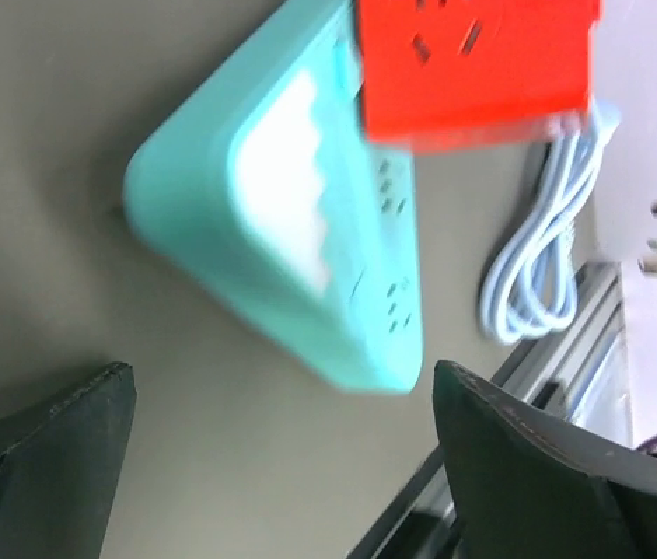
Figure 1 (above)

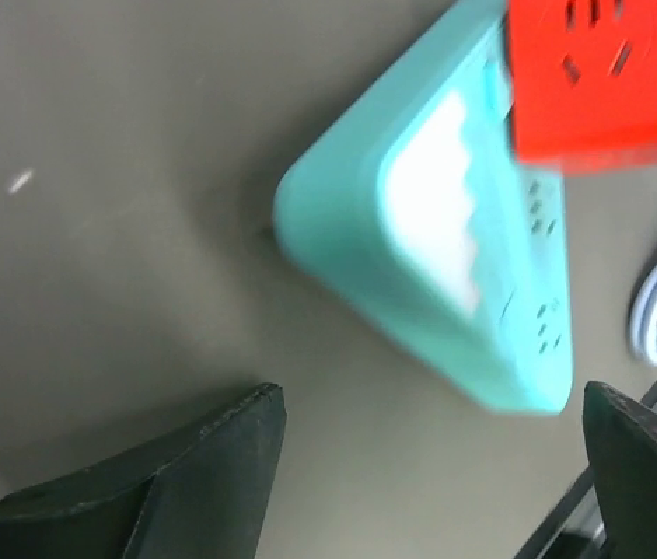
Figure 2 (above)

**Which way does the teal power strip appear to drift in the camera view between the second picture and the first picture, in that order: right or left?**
Left

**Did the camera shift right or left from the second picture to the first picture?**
Right

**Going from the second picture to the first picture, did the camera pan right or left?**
Right

